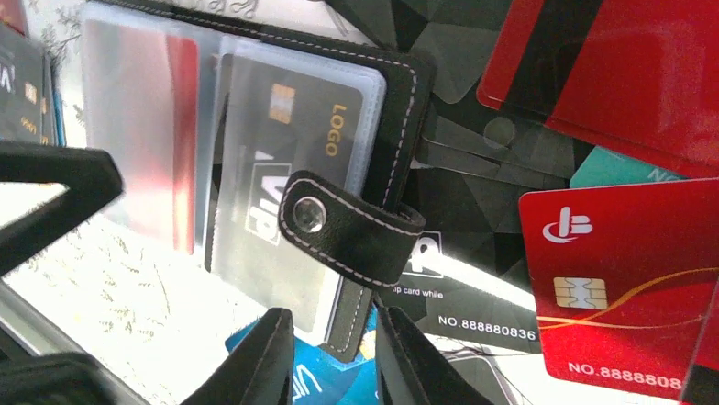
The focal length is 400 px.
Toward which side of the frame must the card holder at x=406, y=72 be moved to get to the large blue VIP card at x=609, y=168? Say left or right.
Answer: right
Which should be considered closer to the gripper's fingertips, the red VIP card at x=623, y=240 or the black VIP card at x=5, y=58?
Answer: the red VIP card
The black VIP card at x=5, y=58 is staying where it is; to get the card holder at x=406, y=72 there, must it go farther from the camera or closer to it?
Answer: farther
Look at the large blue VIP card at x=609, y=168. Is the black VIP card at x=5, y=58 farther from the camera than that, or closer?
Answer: farther
